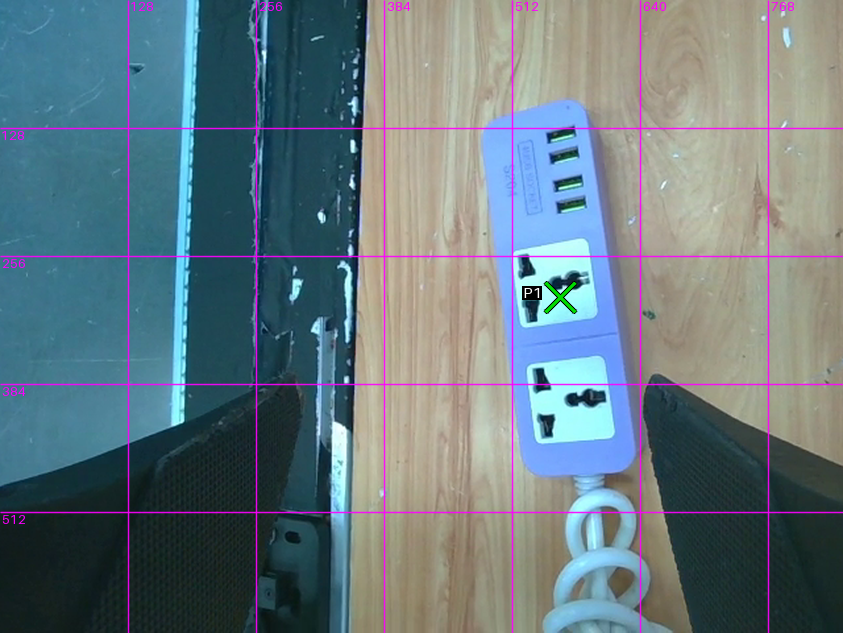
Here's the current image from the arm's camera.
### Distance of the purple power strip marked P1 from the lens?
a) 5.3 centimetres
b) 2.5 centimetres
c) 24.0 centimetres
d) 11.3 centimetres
c) 24.0 centimetres

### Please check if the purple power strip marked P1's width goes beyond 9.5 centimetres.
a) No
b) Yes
a) No

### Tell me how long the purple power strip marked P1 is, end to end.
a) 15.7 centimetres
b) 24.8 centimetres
a) 15.7 centimetres

